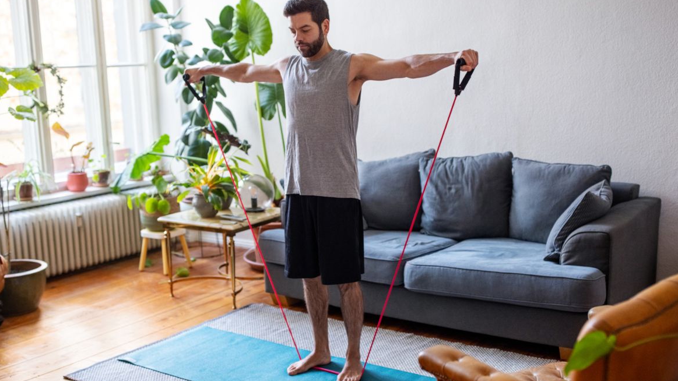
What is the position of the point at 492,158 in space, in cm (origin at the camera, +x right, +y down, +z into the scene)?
(86, -18, 386)

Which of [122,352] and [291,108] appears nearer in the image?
[291,108]

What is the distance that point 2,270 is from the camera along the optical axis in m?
3.67

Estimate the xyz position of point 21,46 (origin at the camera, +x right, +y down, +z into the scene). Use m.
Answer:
(-2.06, -0.94, 4.50)

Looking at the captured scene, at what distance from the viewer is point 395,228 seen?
4.07m

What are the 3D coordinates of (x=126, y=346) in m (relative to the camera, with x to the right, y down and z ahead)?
(-1.05, 0.77, 3.43)

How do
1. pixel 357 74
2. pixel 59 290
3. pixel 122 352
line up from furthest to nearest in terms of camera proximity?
pixel 59 290 → pixel 122 352 → pixel 357 74

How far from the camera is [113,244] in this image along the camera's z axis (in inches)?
196

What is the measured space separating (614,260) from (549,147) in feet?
3.62

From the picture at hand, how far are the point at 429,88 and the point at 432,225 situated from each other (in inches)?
35.7

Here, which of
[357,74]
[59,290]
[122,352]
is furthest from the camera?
[59,290]

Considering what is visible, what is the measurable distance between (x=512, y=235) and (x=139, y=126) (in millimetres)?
3077

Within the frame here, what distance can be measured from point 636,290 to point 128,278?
313 centimetres

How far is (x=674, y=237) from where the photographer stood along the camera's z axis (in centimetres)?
365

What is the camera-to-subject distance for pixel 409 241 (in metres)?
3.76

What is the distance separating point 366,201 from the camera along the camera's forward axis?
412cm

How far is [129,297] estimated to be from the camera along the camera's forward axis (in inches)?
166

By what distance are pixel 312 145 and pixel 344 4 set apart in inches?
83.3

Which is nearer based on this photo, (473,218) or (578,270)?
(578,270)

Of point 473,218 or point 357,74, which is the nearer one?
point 357,74

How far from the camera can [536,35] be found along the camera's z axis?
3.90 m

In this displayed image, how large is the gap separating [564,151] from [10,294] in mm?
3188

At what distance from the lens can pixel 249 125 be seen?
521cm
